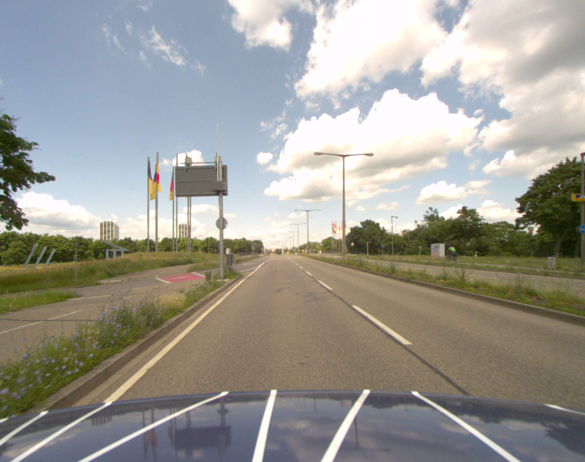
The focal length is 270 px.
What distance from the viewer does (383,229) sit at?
76111 millimetres

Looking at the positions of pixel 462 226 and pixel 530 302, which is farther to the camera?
pixel 462 226

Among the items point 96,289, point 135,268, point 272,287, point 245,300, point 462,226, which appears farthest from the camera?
point 462,226

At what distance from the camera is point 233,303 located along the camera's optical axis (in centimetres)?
859

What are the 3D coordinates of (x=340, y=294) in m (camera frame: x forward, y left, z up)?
(9.79, -1.68, -2.27)

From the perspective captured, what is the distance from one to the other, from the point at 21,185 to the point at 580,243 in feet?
295

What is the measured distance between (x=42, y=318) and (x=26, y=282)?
44.2 ft

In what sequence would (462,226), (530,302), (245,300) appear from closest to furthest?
(530,302)
(245,300)
(462,226)

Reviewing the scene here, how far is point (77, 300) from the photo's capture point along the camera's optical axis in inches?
373

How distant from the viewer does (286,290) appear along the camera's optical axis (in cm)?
1093

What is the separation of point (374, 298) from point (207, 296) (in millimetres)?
5519

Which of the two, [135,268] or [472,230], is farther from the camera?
[472,230]

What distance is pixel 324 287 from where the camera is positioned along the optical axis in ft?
37.5

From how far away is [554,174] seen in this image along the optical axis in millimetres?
42123

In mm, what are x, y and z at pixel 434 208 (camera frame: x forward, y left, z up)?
(78026, -38007, 5793)

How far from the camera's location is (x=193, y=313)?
22.4 ft

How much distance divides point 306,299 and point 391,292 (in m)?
3.17

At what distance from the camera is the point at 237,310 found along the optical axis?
7.48 metres

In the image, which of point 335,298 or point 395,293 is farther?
point 395,293

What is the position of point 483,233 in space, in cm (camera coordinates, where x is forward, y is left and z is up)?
(5513, -3606, -74)

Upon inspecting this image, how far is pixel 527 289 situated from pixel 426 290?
121 inches

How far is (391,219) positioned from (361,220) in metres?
25.5

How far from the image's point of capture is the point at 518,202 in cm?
4608
